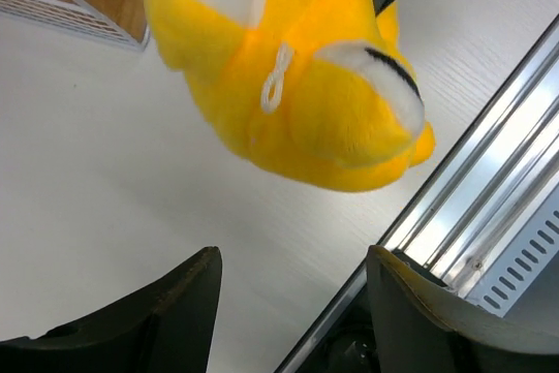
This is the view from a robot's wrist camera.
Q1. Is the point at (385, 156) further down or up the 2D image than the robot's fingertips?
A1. up

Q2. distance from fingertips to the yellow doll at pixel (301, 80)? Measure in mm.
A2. 64

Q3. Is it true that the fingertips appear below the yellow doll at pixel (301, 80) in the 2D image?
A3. yes

